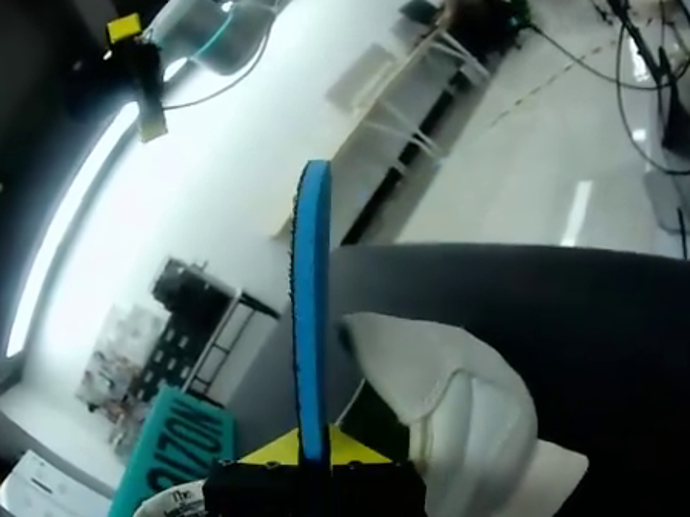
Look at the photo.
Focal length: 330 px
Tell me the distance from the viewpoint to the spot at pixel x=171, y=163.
2.62 meters
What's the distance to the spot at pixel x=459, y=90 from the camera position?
3.42 meters
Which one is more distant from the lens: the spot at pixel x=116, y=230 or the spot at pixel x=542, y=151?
The spot at pixel x=116, y=230
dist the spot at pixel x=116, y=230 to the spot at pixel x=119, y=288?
0.55 meters
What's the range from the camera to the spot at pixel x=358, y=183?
3.17 meters
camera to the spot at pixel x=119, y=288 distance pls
2.47 meters
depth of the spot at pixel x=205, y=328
2.35 meters
